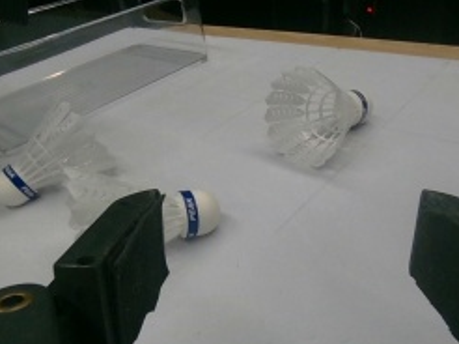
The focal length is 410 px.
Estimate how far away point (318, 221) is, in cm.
22.4
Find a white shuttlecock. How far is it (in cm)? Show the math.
Location: (314, 113)
Edge pixels: (275, 80), (340, 142)
Apparent size = √((340 - 275)² + (142 - 80)²) = 90 px
Real size ≈ 6.0 cm
Depth = focal length × real size / apparent size = 410 × 6.0 / 90 = 27.3 cm
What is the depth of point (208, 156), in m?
0.30
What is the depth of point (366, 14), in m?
1.85
